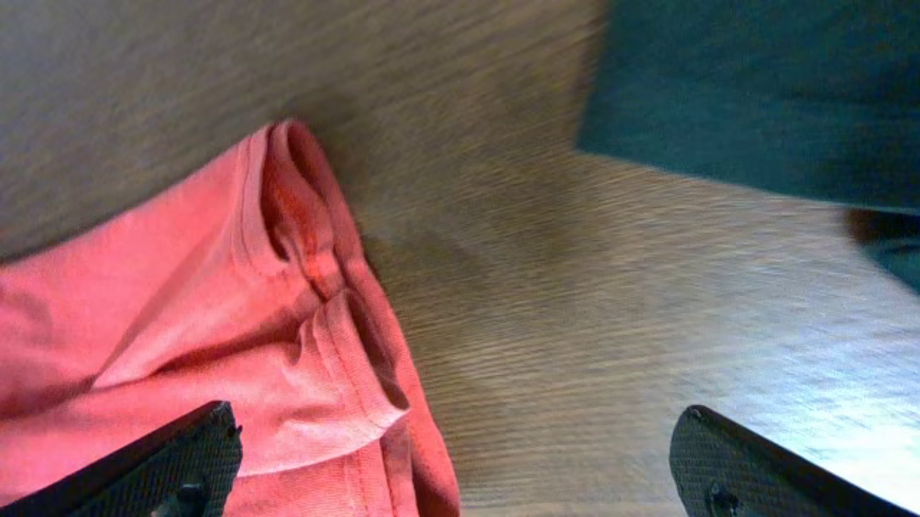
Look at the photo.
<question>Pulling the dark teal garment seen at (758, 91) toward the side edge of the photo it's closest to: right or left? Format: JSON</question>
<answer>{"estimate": "right"}</answer>
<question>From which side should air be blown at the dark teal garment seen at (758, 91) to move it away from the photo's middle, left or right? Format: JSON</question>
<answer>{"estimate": "left"}</answer>
